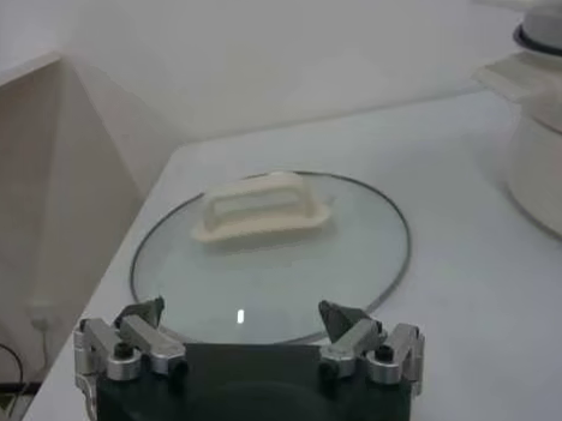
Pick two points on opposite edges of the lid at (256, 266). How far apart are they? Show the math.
Physical size ≈ 26.6 cm
Endpoints: (134, 294), (409, 232)
Size in the image = √((409 - 134)² + (294 - 232)²) = 282 px
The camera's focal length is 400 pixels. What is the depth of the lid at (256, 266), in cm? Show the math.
Depth = focal length × physical size / size in the image = 400 × 26.6 / 282 = 37.7 cm
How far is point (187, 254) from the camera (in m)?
0.418
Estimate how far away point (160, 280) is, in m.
0.395
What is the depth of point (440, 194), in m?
0.402
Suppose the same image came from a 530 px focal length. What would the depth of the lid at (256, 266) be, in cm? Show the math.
Depth = focal length × physical size / size in the image = 530 × 26.6 / 282 = 50.0 cm
